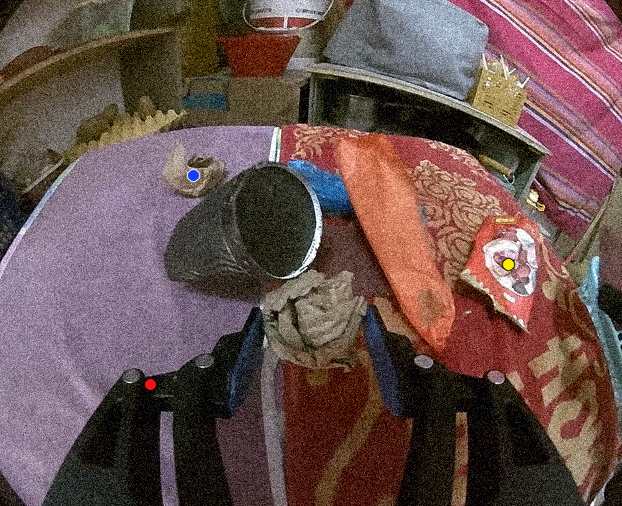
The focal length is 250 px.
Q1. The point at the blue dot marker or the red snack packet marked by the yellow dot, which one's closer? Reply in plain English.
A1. Checking the red snack packet marked by the yellow dot against the point at the blue dot marker, the one with less depth is the red snack packet marked by the yellow dot.

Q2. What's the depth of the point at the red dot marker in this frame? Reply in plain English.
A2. The picture puts the point at the red dot marker at a depth of 63mm.

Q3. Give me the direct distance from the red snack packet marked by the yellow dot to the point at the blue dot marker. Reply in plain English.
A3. As the crow flies, the red snack packet marked by the yellow dot to the point at the blue dot marker is 273mm.

